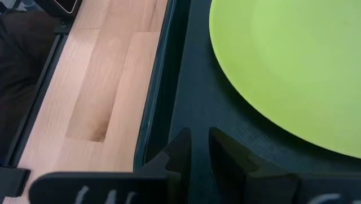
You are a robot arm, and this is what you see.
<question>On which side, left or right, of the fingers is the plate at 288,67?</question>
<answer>Right</answer>
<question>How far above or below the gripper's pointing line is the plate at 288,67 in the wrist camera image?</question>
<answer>3.0 centimeters up</answer>
